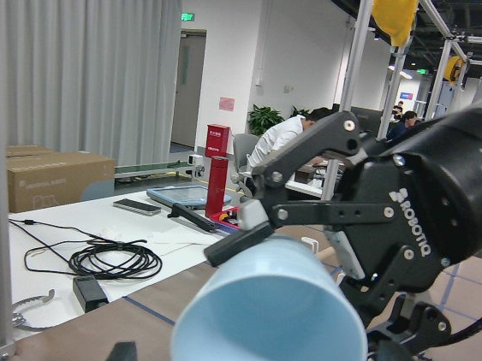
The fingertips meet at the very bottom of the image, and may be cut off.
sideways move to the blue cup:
Right 1.0cm
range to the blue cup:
22.8cm
